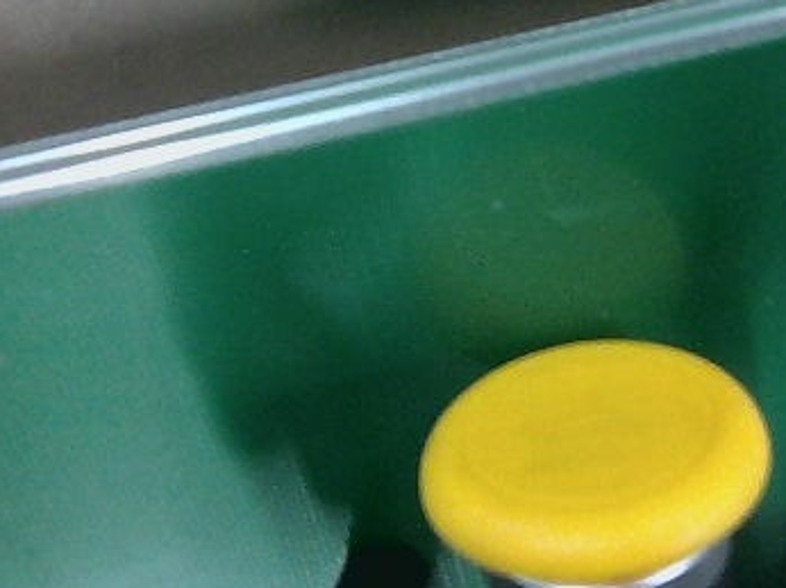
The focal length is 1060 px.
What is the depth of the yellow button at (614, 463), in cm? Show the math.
Actual size ~ 4.0 cm
Edge pixels: (421, 463), (768, 463)
Size in the image = 768 - 421 = 347 px
Depth = focal length * actual size / size in the image = 1060 * 4.0 / 347 = 12.2 cm
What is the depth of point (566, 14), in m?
0.188
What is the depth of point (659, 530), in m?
0.113
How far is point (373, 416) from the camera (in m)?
0.136
